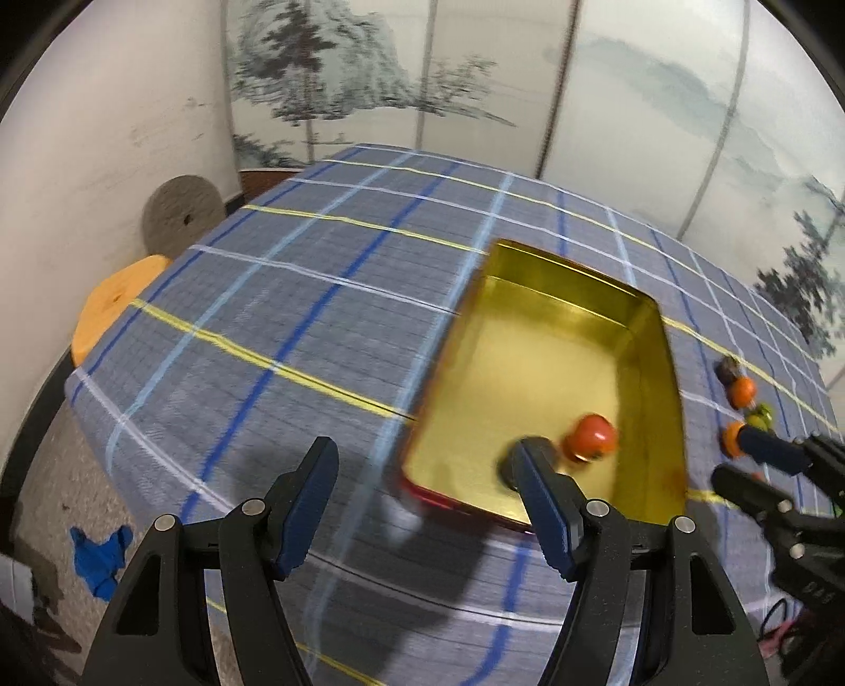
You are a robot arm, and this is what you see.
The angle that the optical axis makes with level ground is 49 deg.
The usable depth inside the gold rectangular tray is 2 in.
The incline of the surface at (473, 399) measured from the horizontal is 2 deg.
